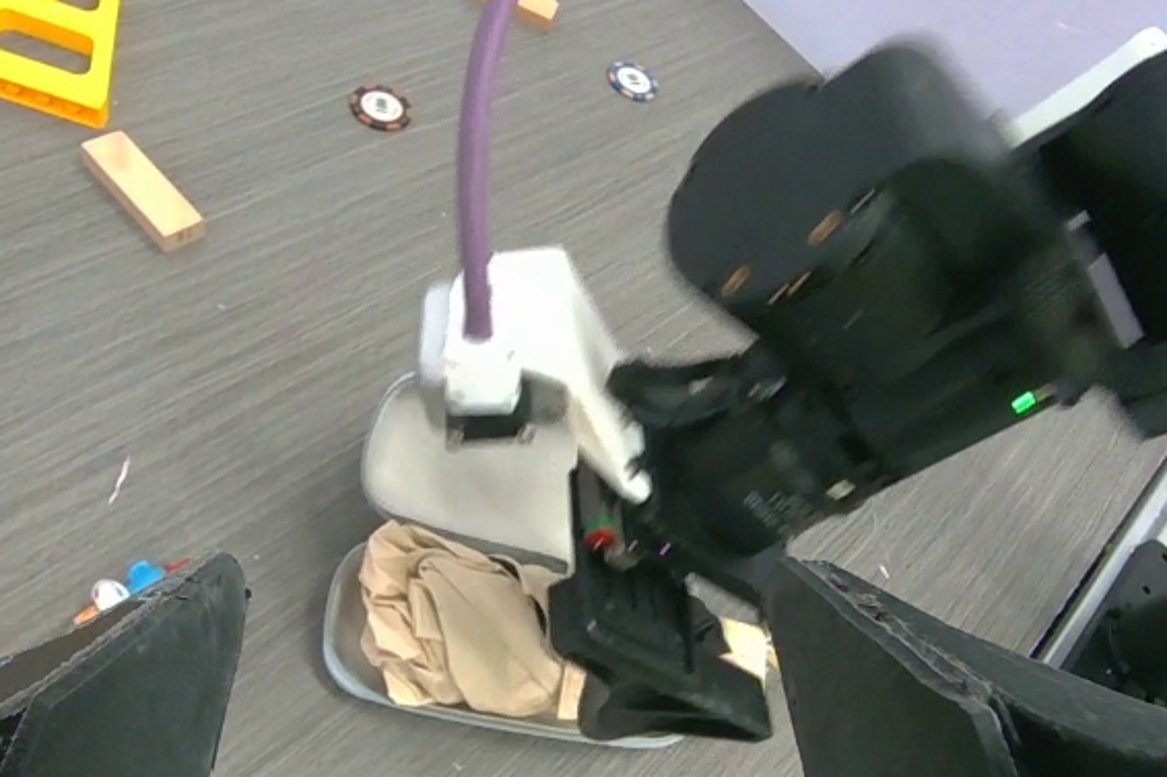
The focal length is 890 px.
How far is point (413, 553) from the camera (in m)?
0.381
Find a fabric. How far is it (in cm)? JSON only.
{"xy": [458, 648], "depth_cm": 36.5}
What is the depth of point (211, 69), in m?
0.551
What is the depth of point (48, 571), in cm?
38.2
